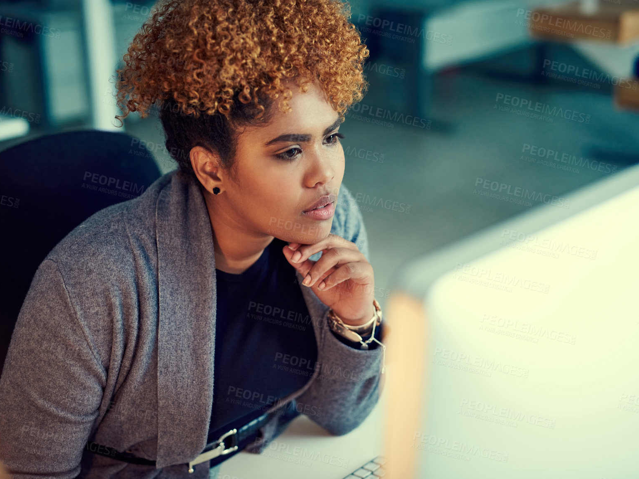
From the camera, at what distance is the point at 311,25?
1016 mm

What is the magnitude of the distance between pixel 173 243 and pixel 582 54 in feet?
19.3

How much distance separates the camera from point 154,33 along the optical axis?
1037 millimetres

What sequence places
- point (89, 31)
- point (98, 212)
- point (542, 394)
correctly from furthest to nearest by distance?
point (89, 31) > point (98, 212) > point (542, 394)

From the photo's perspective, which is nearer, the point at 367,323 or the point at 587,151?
the point at 367,323

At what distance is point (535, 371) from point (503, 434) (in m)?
0.06

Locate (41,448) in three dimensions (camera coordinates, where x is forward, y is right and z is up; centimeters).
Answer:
(97, -40, -30)

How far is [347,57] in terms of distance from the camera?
1066 mm

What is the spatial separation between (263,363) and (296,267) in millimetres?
199

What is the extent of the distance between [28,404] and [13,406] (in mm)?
26

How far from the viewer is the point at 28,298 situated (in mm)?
979

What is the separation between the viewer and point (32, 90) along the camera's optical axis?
4.07m

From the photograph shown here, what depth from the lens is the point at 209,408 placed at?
1049 millimetres

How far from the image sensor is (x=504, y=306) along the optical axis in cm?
42

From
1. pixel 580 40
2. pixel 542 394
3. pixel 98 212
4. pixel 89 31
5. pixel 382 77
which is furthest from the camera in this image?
pixel 382 77

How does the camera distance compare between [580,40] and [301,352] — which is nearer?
[301,352]

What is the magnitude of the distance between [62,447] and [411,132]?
153 inches

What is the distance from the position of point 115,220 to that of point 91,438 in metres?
0.36

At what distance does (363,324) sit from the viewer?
1.20 metres

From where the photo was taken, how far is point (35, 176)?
1.20 m

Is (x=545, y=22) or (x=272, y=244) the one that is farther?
(x=545, y=22)

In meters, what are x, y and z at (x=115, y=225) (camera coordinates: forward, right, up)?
(1.03, -0.32, 0.02)

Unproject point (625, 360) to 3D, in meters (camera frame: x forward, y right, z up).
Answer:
(0.53, 0.24, -0.10)
